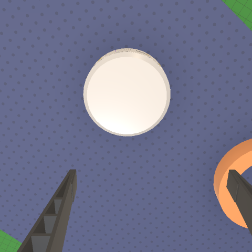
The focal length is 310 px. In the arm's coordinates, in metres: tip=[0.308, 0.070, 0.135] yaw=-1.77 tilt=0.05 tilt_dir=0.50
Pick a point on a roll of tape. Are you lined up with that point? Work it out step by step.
Roll of tape: pixel (243, 161)
Where the gripper would land: (144, 108)
Gap right in the image: about 0.108 m
Gap up in the image: about -0.061 m
Image right, in the arm's axes = (cos(yaw), sin(yaw)) = (cos(-1.77), sin(-1.77)) = (-0.198, -0.980)
Image up, in the arm's axes = (-sin(yaw), cos(yaw)) = (0.980, -0.198)
Move = gap right * image right + gap up * image up = 0.108 * (-0.198, -0.980) + (-0.061) * (0.980, -0.198) = (-0.081, -0.094) m
Goal = tip + move = (0.308, 0.070) + (-0.081, -0.094) = (0.227, -0.024) m
Length of the move = sqrt((-0.081)^2 + (-0.094)^2) = 0.124 m
Lined up (within 0.02 m)? 0.124 >= 0.02, so no
